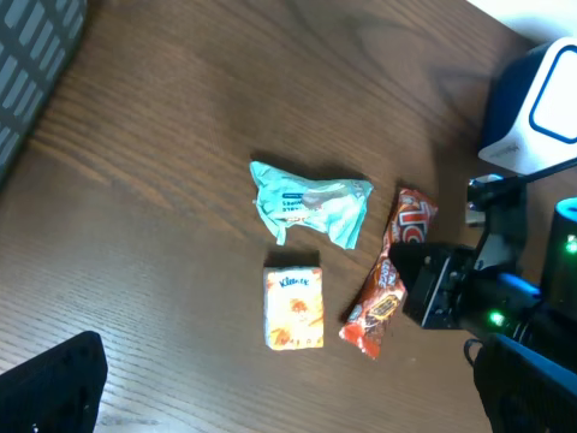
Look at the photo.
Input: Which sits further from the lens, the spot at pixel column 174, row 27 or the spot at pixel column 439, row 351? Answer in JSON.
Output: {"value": "spot at pixel column 439, row 351"}
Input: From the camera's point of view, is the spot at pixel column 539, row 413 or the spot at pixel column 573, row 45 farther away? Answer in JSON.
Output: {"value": "spot at pixel column 573, row 45"}
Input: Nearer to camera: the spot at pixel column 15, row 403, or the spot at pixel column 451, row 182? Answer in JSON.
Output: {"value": "spot at pixel column 15, row 403"}
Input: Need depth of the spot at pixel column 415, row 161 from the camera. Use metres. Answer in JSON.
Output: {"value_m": 0.429}
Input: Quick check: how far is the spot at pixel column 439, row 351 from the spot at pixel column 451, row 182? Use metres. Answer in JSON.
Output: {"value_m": 0.189}
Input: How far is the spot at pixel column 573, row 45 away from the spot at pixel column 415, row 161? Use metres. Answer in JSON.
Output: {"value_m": 0.181}
